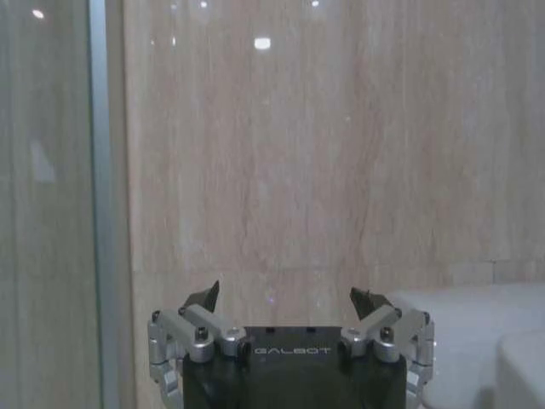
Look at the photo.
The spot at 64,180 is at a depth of 40.7 centimetres.
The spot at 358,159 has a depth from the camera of 43.4 centimetres.
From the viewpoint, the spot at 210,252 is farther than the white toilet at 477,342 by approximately 15.3 centimetres.
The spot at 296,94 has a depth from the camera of 43.6 centimetres.
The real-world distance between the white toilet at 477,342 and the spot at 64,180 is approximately 54.8 centimetres.
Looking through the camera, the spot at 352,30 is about 43.8 centimetres away.
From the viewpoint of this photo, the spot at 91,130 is 40.2 centimetres away.
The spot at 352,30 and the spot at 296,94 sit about 11.8 centimetres from each other.
